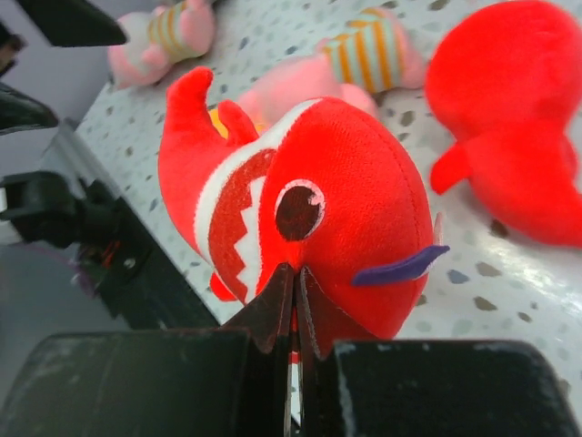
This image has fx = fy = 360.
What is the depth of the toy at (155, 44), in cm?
53.5
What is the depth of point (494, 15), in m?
0.267
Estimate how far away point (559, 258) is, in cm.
29.9
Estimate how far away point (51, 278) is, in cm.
61.2
